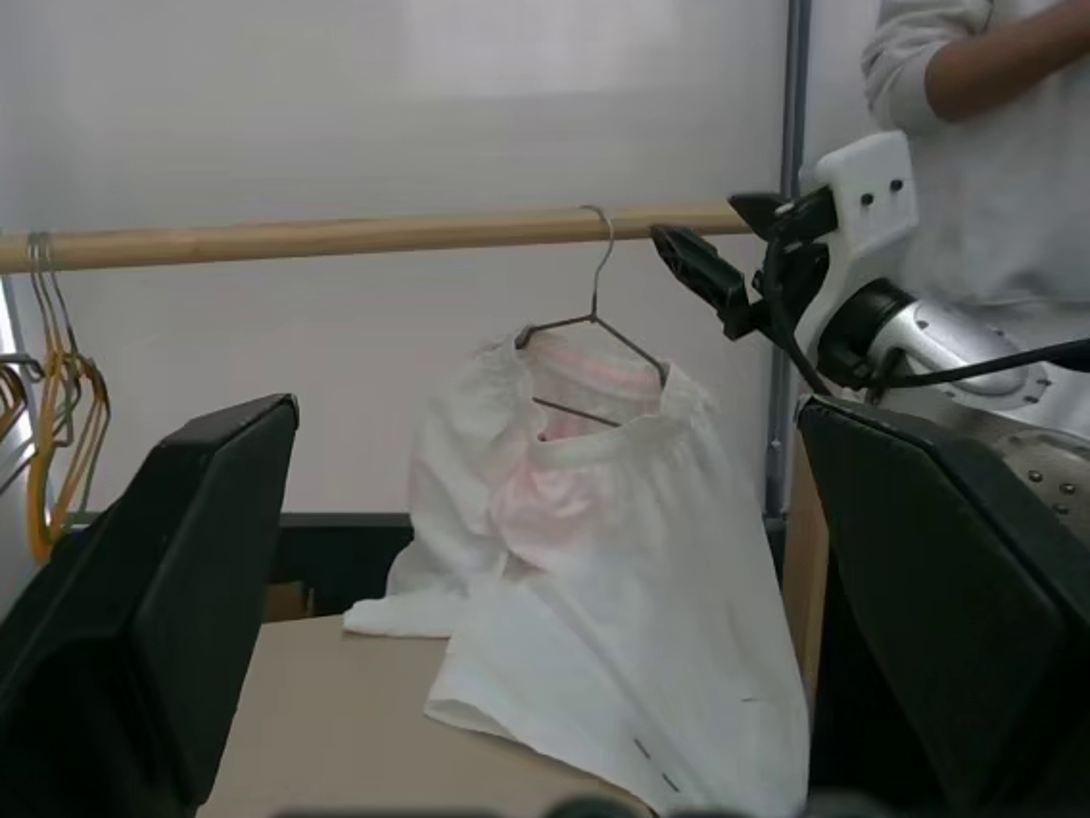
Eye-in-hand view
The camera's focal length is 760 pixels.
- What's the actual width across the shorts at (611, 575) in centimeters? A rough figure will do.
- The shorts at (611, 575): about 37 cm.
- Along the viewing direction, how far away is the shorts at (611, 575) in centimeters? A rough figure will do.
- That's 60 cm.
